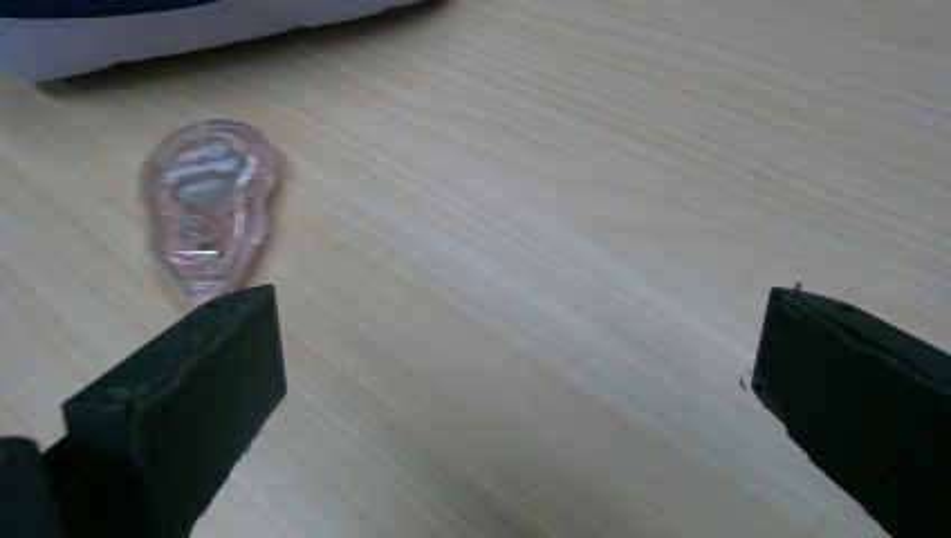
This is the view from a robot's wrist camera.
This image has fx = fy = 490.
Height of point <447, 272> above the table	0.000 m.
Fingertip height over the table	0.048 m.
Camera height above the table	0.148 m.
